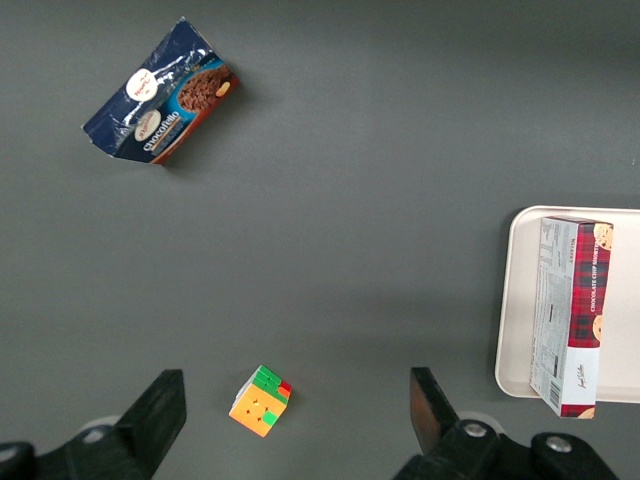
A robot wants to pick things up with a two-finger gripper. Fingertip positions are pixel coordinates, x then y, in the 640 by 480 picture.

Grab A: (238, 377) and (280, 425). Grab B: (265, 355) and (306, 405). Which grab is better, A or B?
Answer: A

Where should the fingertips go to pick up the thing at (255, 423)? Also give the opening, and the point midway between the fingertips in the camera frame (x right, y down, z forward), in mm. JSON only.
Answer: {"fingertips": [[232, 384], [287, 415]], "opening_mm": 87, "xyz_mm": [-86, 212, 531]}

